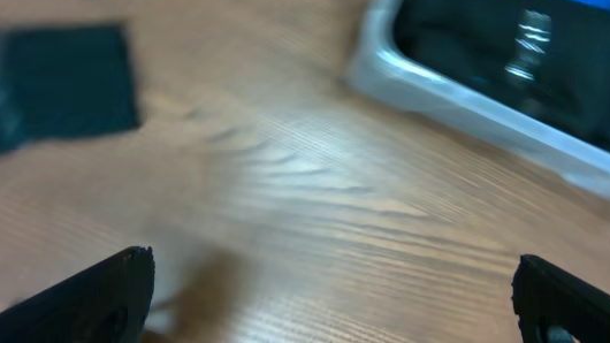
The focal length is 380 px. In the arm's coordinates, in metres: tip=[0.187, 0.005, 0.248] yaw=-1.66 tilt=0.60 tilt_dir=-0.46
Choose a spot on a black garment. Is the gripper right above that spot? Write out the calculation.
Black garment: at (47, 78)
Where the gripper would land: (262, 199)
Gap right in the image ≈ -0.172 m
Gap up in the image ≈ 0.096 m
Image right, in the arm's axes = (cos(yaw), sin(yaw)) = (cos(-1.66), sin(-1.66)) = (-0.089, -0.996)
Image up, in the arm's axes = (-sin(yaw), cos(yaw)) = (0.996, -0.089)
Move = gap right * image right + gap up * image up = -0.172 * (-0.089, -0.996) + 0.096 * (0.996, -0.089) = (0.111, 0.163) m
New position = tip + move = (0.187, 0.005) + (0.111, 0.163) = (0.298, 0.168) m
Length of the move = sqrt(0.111^2 + 0.163^2) = 0.197 m
Lined up (within 0.02 m)? 0.197 >= 0.02, so no
